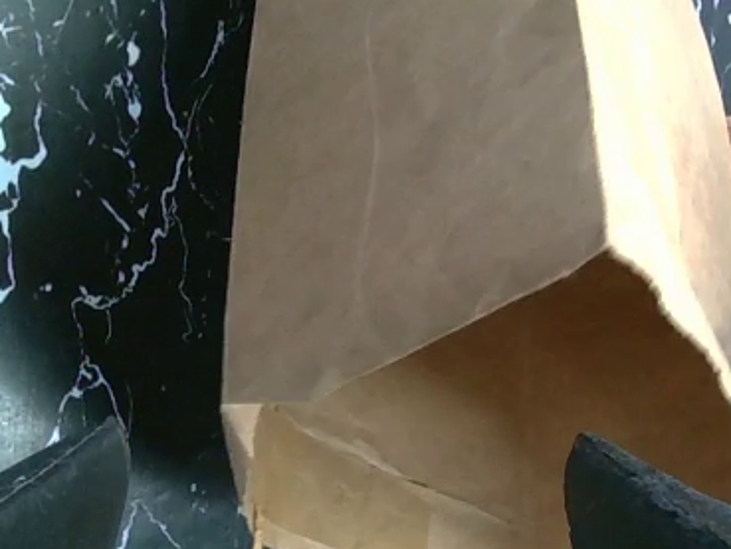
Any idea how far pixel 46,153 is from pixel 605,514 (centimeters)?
25.6
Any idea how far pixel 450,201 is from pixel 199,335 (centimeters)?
19.2
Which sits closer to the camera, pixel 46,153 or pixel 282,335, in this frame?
pixel 282,335
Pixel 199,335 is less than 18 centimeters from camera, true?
No.
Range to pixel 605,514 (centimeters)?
11.6
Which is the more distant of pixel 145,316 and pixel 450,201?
pixel 145,316
